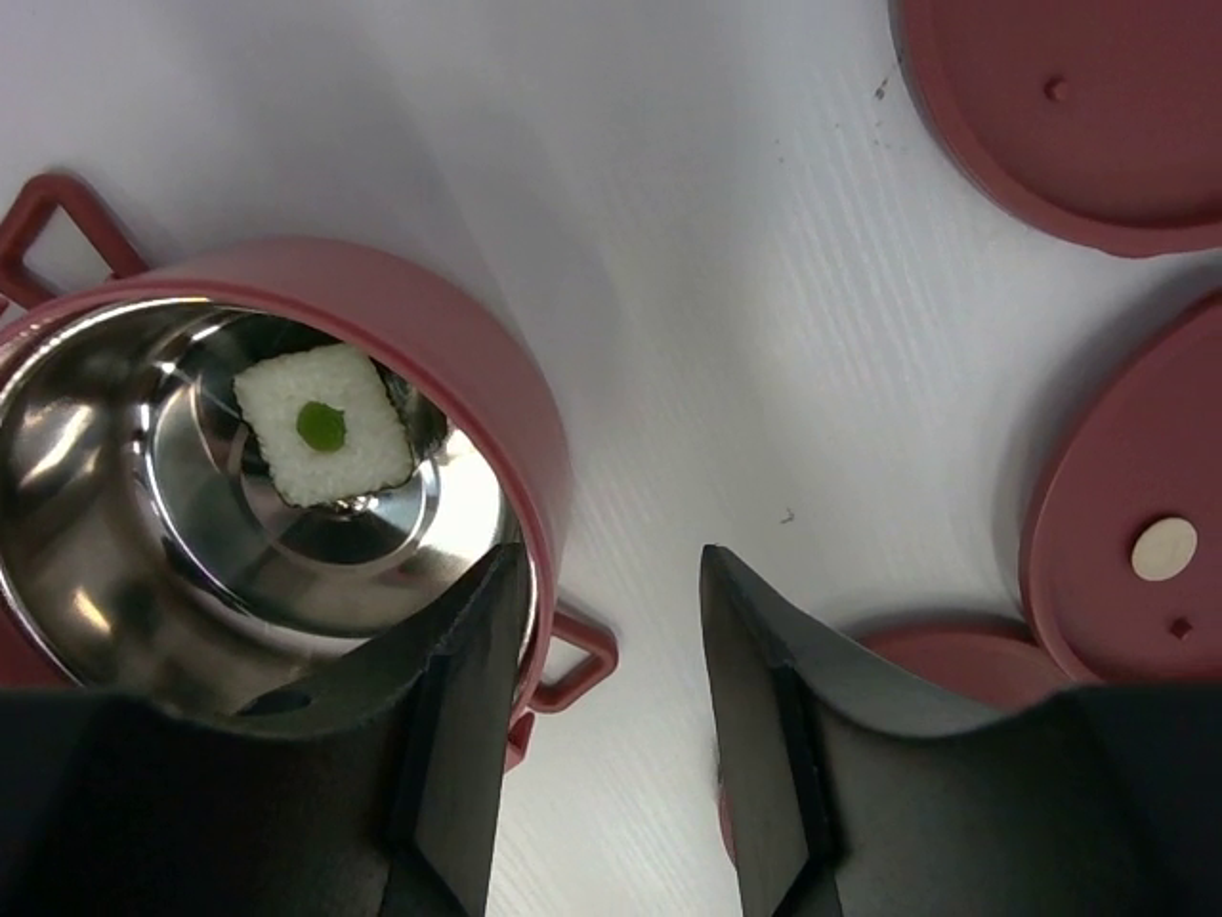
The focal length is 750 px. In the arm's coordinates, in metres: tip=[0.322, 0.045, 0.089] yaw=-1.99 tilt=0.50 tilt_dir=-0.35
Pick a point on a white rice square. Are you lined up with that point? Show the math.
White rice square: pixel (333, 373)
Where the gripper would land: (622, 432)
Offset right in the image ≈ -0.072 m
Offset up in the image ≈ 0.026 m
Image right, in the arm's axes = (cos(yaw), sin(yaw)) = (cos(-1.99), sin(-1.99)) = (-0.407, -0.913)
Image up, in the arm's axes = (-sin(yaw), cos(yaw)) = (0.913, -0.407)
Move = offset right × image right + offset up × image up = -0.072 × (-0.407, -0.913) + 0.026 × (0.913, -0.407) = (0.053, 0.055) m
Goal = tip + move = (0.322, 0.045) + (0.053, 0.055) = (0.375, 0.100) m
Length of the move = √(0.053² + 0.055²) = 0.076 m
Lined up (within 0.02 m)? 0.076 ≥ 0.02, so no
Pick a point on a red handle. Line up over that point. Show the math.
Red handle: pixel (48, 191)
Where the gripper would land: (622, 432)
Offset right in the image ≈ -0.150 m
Offset up in the image ≈ 0.070 m
Image right, in the arm's axes = (cos(yaw), sin(yaw)) = (cos(-1.99), sin(-1.99)) = (-0.407, -0.913)
Image up, in the arm's axes = (-sin(yaw), cos(yaw)) = (0.913, -0.407)
Move = offset right × image right + offset up × image up = -0.150 × (-0.407, -0.913) + 0.070 × (0.913, -0.407) = (0.125, 0.108) m
Goal = tip + move = (0.322, 0.045) + (0.125, 0.108) = (0.447, 0.153) m
Length of the move = √(0.125² + 0.108²) = 0.165 m
Lined up already (within 0.02 m)? 0.165 ≥ 0.02, so no
